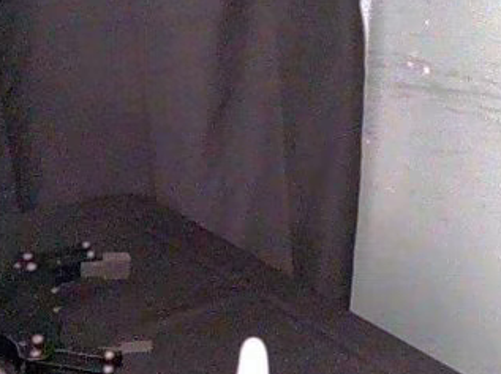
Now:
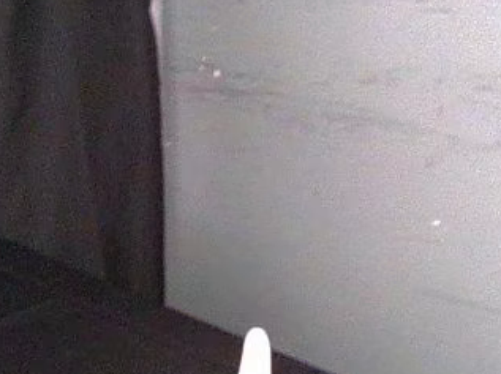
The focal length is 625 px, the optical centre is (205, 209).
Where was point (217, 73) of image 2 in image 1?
[426, 70]
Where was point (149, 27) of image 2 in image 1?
[358, 21]
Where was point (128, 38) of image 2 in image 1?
[335, 32]
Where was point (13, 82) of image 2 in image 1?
[219, 74]
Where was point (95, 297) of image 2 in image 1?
[283, 295]
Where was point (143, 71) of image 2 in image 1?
[347, 66]
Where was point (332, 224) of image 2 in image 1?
out of view
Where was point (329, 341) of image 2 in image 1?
out of view
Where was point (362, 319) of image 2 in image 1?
out of view
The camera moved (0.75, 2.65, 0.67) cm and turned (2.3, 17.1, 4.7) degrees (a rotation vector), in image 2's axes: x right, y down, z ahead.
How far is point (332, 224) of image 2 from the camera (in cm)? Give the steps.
Match in image 1: out of view, so can't triangulate
Depth by eye ≈ 81.1 cm
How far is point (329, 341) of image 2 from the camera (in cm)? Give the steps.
Match in image 1: out of view, so can't triangulate
Depth by eye ≈ 86.2 cm
